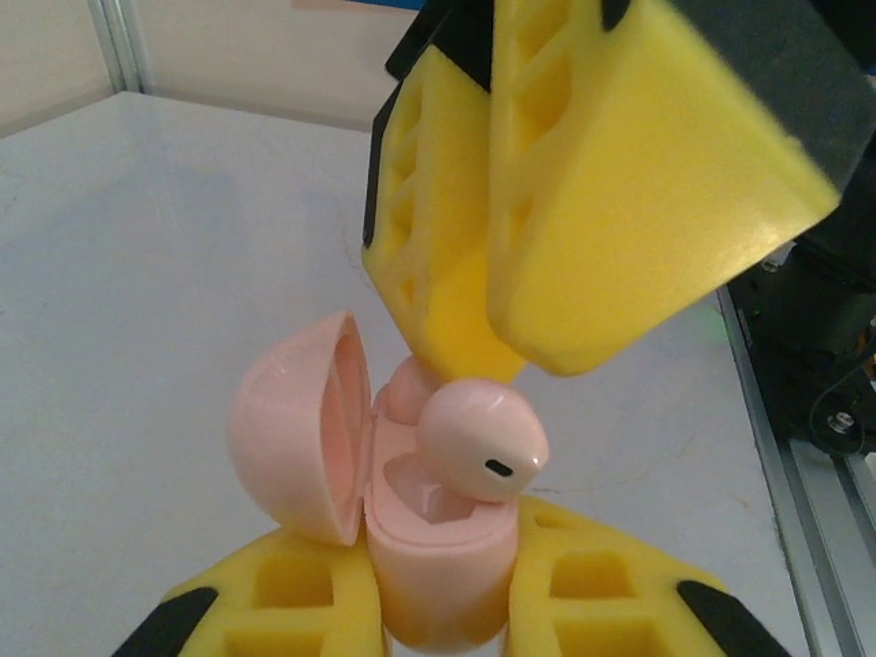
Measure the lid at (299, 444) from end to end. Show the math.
True span ≈ 2.8 cm
Edge pixels: (299, 333), (299, 533)
Span in pixels = 533 - 333 = 200 px
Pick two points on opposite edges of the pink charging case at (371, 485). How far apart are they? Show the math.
True span ≈ 4.8 cm
Edge pixels: (260, 359), (497, 629)
Span in pixels = √((497 - 260)² + (629 - 359)²) = 359 px
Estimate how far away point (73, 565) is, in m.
0.227
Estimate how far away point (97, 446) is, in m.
0.273
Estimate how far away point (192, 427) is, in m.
0.288
